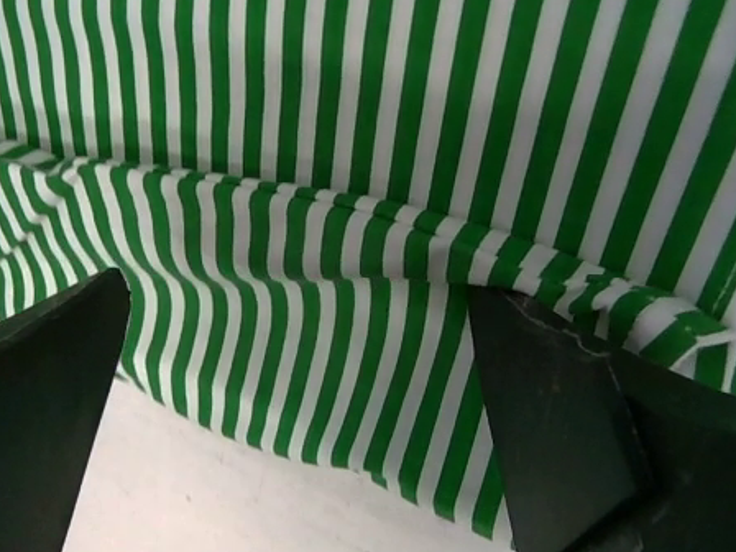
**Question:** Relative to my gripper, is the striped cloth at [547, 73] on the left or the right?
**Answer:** right

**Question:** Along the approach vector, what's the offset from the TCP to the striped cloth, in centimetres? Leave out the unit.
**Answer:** 1.9

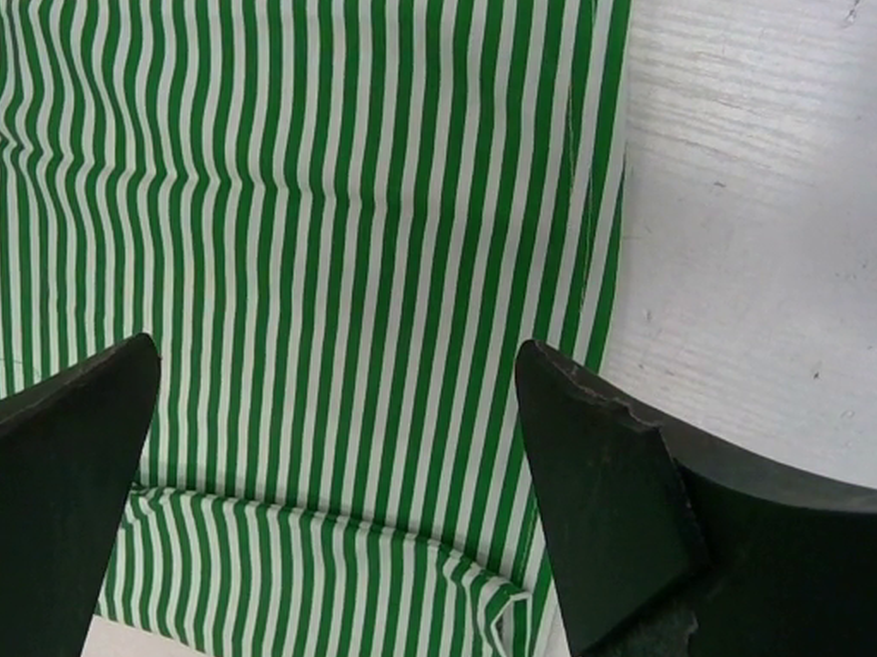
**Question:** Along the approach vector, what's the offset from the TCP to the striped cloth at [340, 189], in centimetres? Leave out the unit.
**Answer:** 10.1

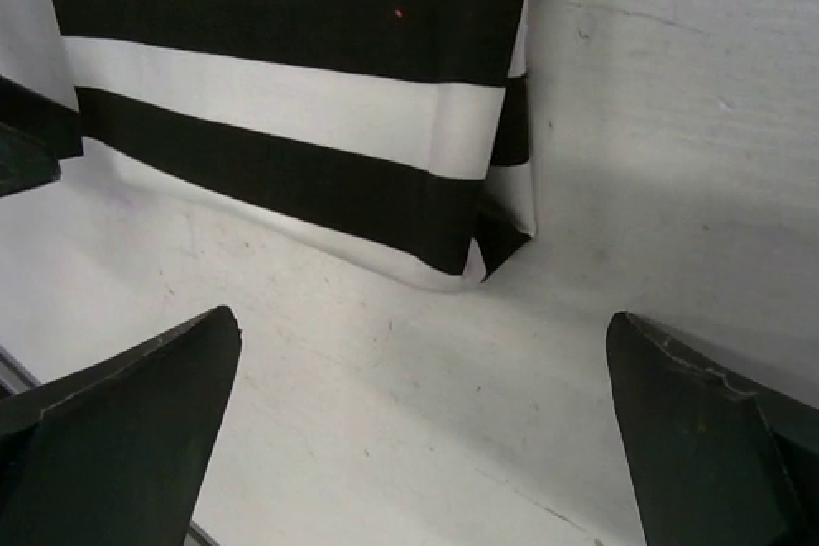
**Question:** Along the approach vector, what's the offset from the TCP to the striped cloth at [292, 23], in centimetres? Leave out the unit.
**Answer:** 8.0

